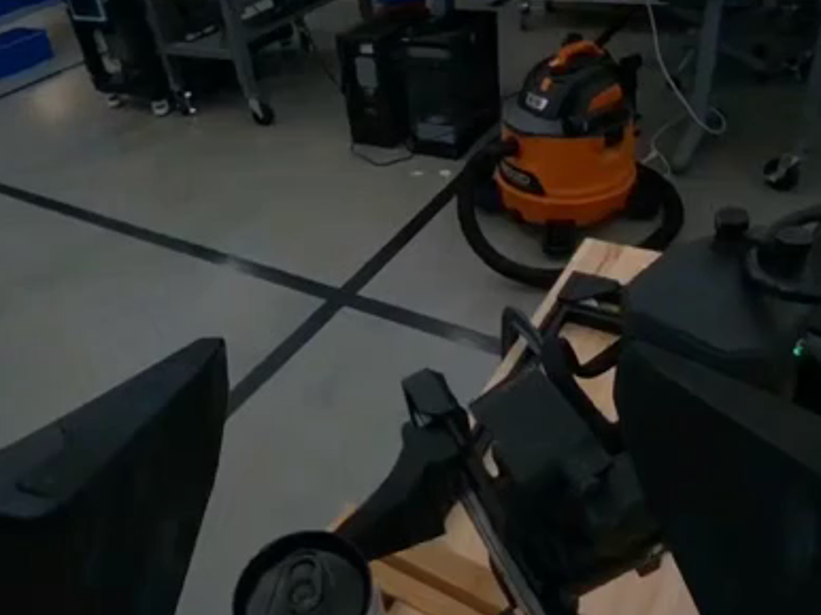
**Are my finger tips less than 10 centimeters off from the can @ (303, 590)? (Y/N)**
N

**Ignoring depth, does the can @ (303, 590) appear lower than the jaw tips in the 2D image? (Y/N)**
Y

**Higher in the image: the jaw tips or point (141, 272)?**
point (141, 272)

